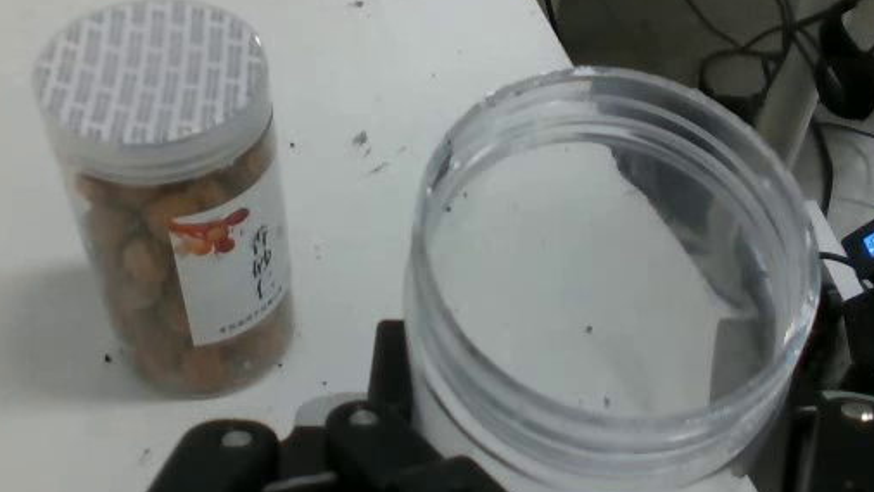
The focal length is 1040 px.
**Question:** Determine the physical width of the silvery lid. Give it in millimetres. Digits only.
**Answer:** 62

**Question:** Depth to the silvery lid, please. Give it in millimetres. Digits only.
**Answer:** 286

